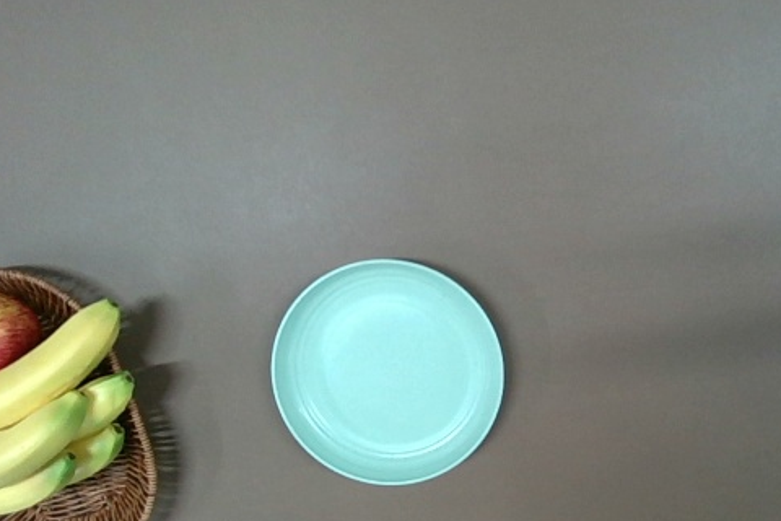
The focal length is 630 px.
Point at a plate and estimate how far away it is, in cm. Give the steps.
Position in the image: (388, 363)
Opposite edges: (272, 372), (503, 372)
Apparent size = 503 − 272 = 231 px
Real size ≈ 19.8 cm
Distance from the camera = focal length × real size ÷ apparent size = 630 × 19.8 ÷ 231 = 54.0 cm
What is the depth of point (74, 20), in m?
0.510
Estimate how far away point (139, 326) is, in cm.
55.7
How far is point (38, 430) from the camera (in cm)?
47.6
